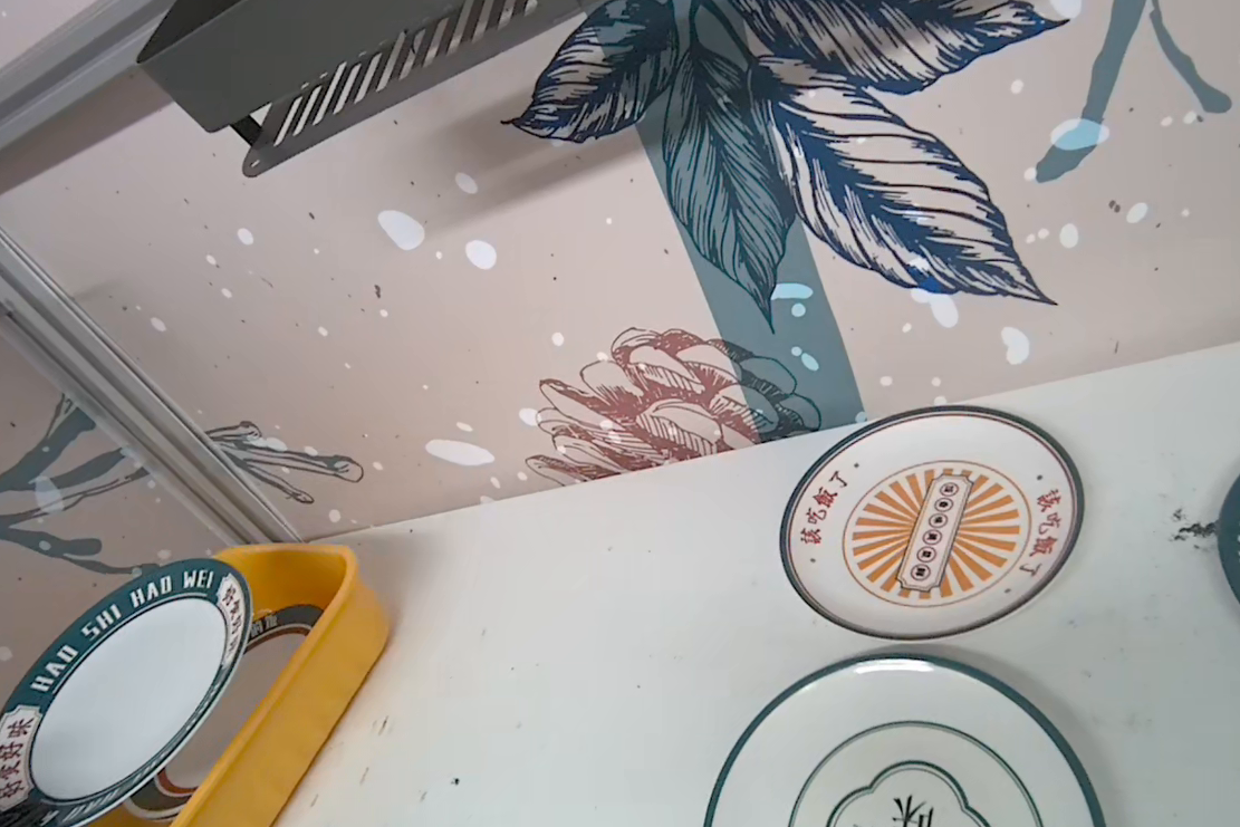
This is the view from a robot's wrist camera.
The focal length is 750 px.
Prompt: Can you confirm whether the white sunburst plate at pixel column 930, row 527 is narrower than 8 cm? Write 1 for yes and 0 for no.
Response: 0

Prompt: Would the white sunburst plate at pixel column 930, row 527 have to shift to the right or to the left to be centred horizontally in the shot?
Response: left

